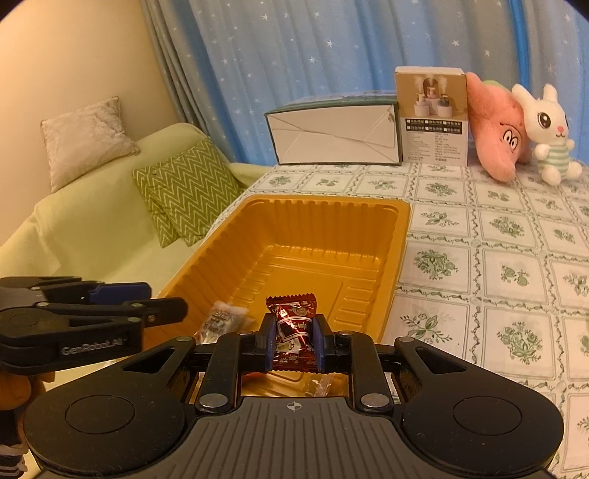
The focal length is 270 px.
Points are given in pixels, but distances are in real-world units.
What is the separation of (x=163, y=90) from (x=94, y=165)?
2.088 ft

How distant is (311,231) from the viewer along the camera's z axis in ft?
1.130

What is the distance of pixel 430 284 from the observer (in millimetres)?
266

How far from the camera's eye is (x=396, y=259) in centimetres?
22.0

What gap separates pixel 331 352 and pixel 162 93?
66.03 inches

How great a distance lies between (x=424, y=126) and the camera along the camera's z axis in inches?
16.73

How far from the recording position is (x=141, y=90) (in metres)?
1.143

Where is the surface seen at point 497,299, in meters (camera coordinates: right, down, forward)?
(0.210, 0.045, 0.224)

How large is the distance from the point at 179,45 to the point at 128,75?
13.87 inches

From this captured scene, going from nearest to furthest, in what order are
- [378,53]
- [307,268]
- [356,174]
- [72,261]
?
[307,268], [356,174], [378,53], [72,261]

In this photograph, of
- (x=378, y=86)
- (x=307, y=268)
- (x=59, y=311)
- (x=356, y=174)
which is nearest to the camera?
(x=59, y=311)

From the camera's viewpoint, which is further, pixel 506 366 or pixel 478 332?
pixel 478 332

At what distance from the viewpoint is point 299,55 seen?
768 millimetres

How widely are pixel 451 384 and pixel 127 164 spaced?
131.0 centimetres

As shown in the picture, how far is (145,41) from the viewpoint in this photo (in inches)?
40.46

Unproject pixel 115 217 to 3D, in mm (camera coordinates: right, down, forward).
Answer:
(-777, -167, 1022)

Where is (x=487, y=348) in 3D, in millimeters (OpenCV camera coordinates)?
(174, 83, 193)

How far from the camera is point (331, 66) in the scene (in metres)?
0.725

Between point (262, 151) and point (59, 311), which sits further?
point (262, 151)

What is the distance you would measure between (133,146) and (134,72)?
0.523 metres

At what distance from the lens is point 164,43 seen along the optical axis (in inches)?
38.68

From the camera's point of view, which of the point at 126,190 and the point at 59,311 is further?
the point at 126,190

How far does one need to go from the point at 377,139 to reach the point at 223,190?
836 millimetres
